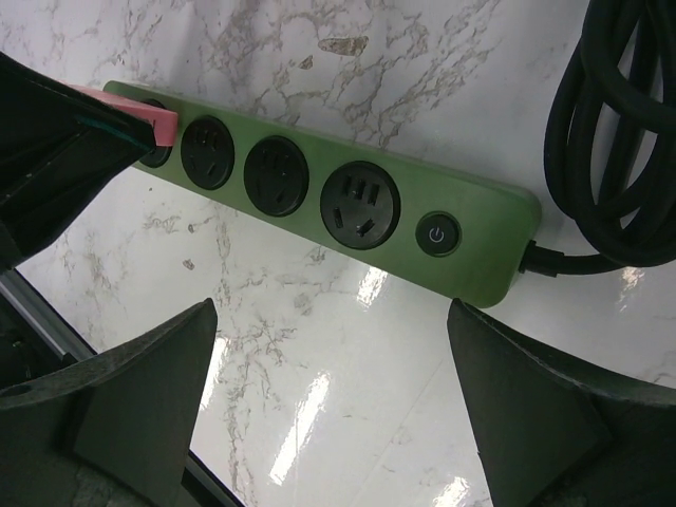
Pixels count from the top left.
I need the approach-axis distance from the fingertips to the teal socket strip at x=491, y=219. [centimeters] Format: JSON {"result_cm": 2.4}
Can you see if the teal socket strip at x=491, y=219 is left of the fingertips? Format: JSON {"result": false}
